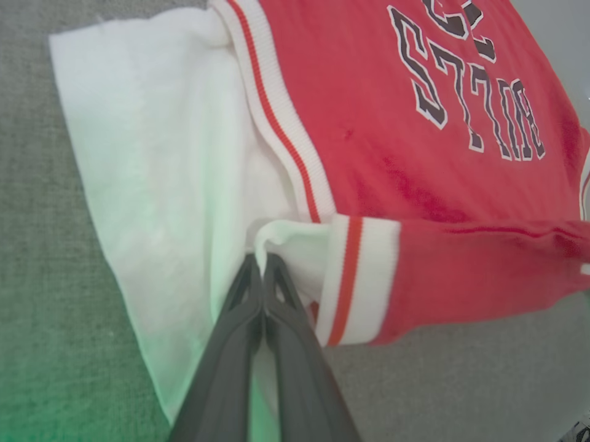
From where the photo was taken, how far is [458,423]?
0.128 metres

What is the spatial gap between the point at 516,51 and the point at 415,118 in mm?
195

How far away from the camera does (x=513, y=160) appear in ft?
0.628

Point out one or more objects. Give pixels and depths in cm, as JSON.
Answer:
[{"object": "white sleeve", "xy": [150, 160], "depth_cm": 7.8}]

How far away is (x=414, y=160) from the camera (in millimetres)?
132

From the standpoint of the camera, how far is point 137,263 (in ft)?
0.239

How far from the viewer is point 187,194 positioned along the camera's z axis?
0.082 meters

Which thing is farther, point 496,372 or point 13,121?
point 496,372

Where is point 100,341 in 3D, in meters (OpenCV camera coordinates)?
(-0.046, 0.029, 0.067)

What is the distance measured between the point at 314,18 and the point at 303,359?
0.128 metres

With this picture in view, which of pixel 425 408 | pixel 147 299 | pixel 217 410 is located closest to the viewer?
pixel 217 410

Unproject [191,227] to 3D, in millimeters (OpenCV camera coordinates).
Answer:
(-29, 2, 81)

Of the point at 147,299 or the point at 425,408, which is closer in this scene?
the point at 147,299

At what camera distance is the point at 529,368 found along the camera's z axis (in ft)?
0.543

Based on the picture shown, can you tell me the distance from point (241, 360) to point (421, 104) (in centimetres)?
14.0

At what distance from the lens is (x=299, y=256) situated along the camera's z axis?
0.092 metres

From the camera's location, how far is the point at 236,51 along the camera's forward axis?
9.8 cm

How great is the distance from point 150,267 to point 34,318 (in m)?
0.027
